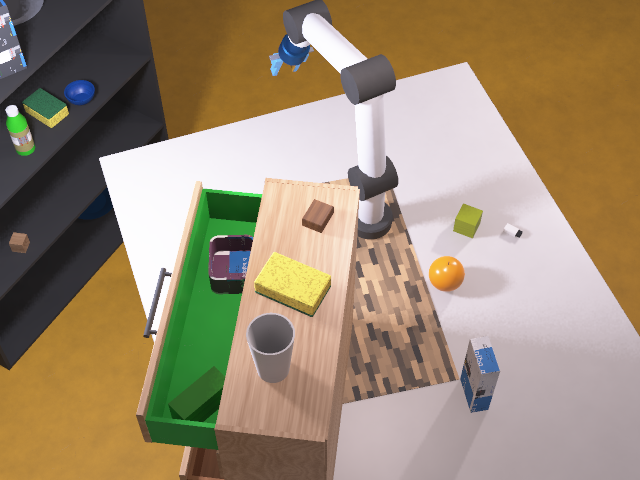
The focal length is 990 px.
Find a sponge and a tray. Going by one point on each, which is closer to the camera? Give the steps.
Sponge: pixel (293, 284), depth ≈ 169.5 cm
Tray: pixel (229, 263), depth ≈ 189.4 cm
Comparison: 169.5 < 189.4
Answer: sponge
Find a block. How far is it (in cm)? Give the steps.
Pixel: (199, 398)
Opposite edges: (178, 418), (224, 380)
Size in pixels = √((224 - 178)² + (418 - 380)²) = 60 px
Real size ≈ 9.8 cm
Distance from the camera = focal length × real size / size in pixels = 990 × 9.8 / 60 = 161.7 cm
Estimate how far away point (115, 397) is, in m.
2.928
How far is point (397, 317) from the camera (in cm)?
225.0
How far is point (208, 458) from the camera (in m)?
1.914
